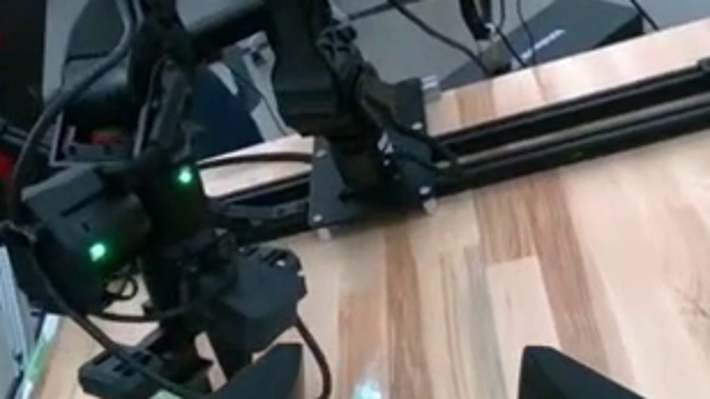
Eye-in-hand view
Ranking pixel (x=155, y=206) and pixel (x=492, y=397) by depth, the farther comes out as pixel (x=492, y=397).
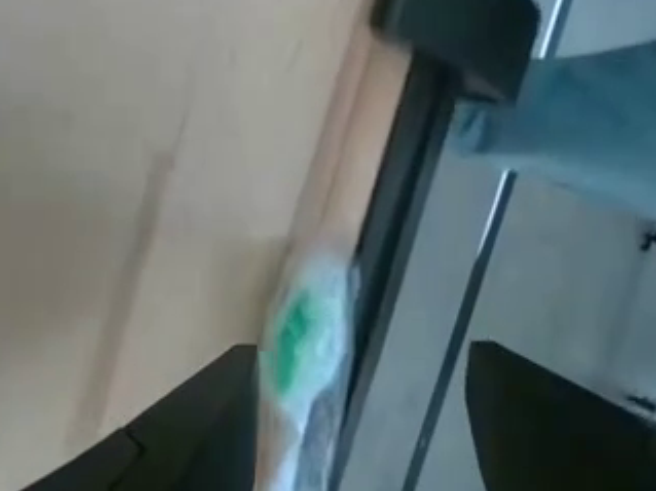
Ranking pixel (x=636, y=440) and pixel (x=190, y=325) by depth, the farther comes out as pixel (x=190, y=325).
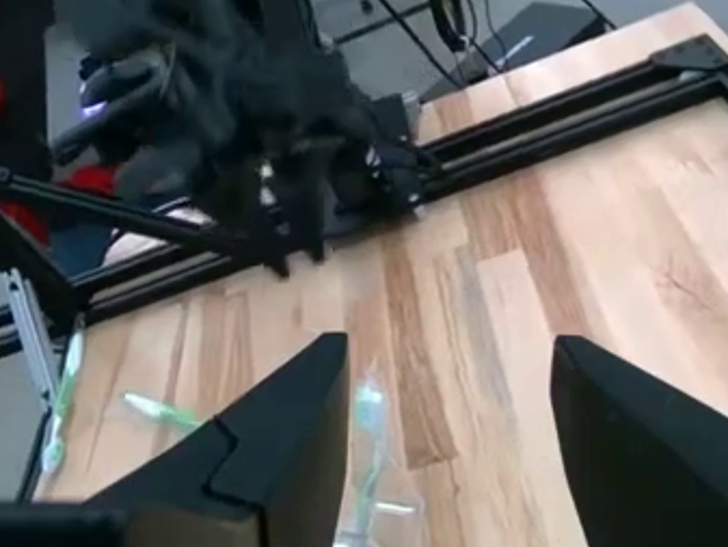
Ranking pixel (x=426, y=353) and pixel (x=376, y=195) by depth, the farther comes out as pixel (x=376, y=195).
